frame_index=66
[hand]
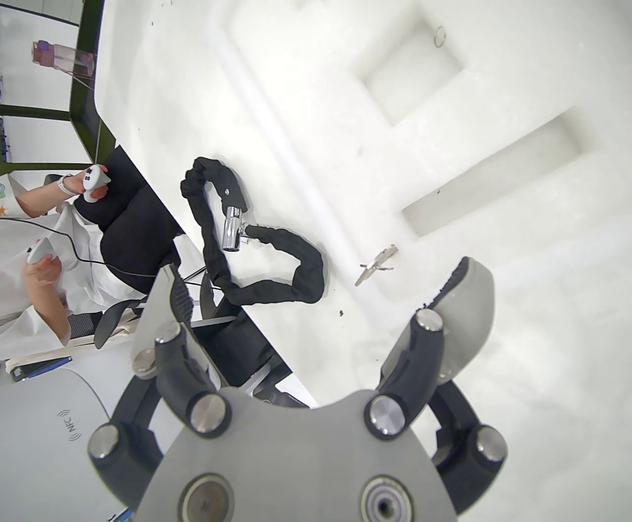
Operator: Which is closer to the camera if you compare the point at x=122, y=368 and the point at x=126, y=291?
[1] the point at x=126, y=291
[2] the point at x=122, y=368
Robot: 2
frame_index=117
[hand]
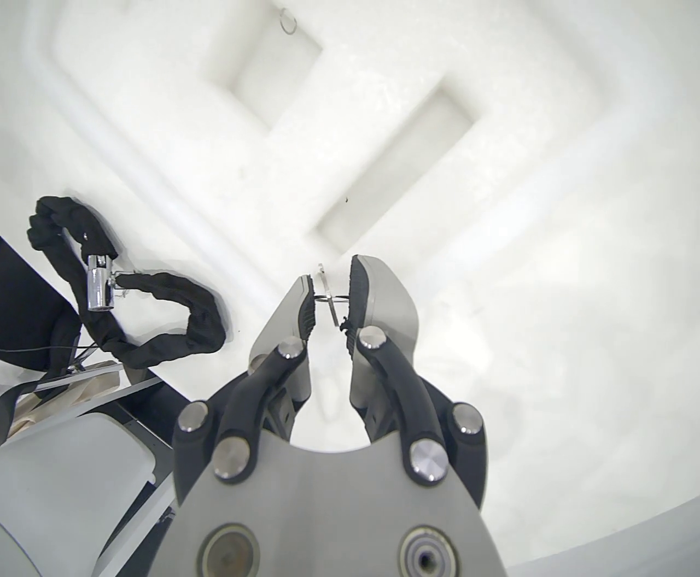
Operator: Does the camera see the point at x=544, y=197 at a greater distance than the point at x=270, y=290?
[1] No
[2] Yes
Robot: 1
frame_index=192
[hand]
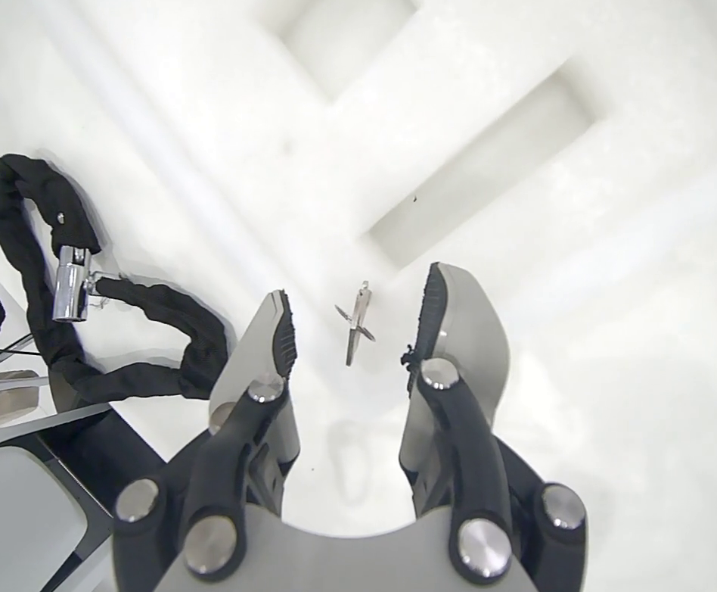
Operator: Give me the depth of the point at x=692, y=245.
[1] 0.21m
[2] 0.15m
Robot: 2
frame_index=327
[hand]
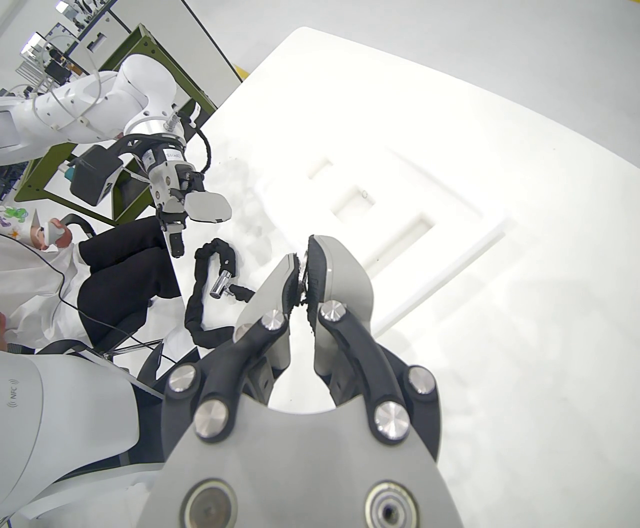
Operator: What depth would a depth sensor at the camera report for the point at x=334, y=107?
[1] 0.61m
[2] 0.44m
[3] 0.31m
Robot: 2
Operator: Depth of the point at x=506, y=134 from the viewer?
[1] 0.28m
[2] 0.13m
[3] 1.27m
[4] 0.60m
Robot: 1
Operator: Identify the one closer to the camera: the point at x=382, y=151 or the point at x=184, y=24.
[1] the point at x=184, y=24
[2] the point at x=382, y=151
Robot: 2
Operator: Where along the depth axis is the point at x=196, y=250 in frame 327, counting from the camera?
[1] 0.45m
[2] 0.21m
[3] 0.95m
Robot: 1
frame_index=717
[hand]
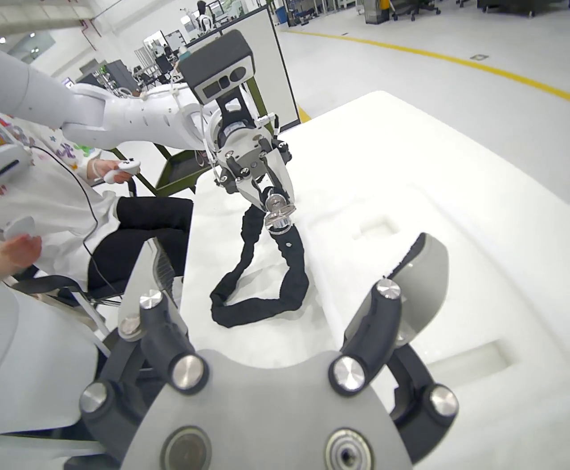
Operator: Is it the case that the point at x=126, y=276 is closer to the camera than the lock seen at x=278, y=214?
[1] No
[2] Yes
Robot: 1
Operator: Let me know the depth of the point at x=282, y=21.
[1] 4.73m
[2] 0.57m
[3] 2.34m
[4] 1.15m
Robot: 1
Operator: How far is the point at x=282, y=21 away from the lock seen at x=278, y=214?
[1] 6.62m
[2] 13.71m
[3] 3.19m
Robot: 1
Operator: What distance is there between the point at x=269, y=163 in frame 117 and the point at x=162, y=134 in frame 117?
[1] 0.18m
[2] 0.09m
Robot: 2
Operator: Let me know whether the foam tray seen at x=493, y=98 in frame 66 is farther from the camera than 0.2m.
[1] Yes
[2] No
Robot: 2
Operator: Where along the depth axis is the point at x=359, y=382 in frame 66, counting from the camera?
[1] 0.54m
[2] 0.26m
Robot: 2
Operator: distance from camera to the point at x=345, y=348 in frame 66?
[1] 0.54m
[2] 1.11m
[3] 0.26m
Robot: 3
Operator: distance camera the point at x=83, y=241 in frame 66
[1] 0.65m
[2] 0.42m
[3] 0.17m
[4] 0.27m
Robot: 1
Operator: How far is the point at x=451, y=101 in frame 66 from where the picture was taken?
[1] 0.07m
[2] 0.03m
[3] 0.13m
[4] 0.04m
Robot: 3
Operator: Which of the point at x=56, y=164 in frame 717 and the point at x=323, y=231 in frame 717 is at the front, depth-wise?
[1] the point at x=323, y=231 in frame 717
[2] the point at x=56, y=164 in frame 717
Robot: 1
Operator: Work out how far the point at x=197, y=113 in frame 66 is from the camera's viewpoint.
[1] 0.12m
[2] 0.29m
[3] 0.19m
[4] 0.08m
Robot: 2
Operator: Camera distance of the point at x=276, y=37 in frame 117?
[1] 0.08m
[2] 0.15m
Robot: 2
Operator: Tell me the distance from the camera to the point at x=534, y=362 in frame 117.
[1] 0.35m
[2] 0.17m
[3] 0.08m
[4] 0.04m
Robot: 2
